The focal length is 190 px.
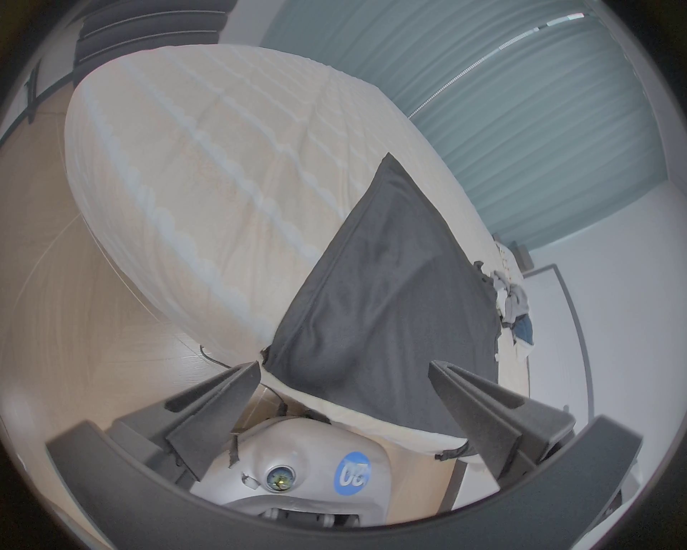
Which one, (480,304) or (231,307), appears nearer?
(231,307)

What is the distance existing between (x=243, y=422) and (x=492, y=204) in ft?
7.00

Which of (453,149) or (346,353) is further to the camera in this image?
(453,149)

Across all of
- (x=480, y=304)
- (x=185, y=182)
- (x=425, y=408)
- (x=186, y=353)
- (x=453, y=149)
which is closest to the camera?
(x=185, y=182)

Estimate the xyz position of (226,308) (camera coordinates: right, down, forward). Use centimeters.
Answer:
(-8.4, 2.4, 12.0)

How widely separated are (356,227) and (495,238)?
199.4 cm

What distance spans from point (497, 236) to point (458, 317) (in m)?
1.84

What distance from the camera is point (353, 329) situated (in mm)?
158

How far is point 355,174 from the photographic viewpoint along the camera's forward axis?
25.8cm

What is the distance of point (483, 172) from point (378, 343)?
1.76 m

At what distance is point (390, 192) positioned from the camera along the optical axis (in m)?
0.29

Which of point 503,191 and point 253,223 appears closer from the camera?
point 253,223

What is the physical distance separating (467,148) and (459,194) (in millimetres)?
712

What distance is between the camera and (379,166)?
0.31m

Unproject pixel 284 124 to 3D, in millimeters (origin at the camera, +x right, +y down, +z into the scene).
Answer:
(-78, -204, 202)

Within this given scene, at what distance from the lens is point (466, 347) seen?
293 mm

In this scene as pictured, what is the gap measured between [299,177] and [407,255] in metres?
0.17

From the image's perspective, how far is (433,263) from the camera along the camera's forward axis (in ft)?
0.97

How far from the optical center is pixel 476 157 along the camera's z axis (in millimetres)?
1124

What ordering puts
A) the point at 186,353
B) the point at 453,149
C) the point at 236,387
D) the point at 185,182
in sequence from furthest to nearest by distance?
the point at 453,149 → the point at 186,353 → the point at 185,182 → the point at 236,387

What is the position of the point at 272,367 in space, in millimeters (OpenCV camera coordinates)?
(-51, 67, 121)

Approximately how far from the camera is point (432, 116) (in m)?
1.06

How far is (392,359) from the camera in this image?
0.566 ft
